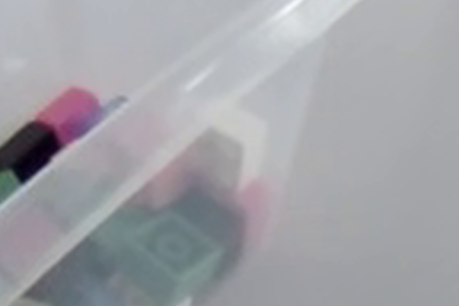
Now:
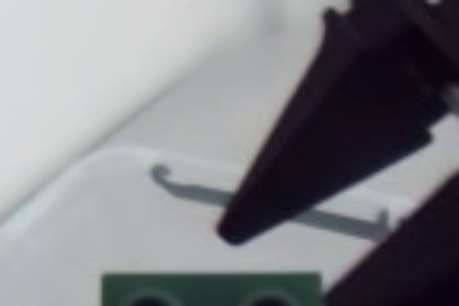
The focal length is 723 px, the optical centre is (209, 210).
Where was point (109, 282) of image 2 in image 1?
moved
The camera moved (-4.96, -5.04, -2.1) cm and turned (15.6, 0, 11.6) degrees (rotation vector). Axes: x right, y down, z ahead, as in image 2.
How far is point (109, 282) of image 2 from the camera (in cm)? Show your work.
Same point in image 1: it moved, so can't triangulate
Depth by eye ≈ 9.8 cm
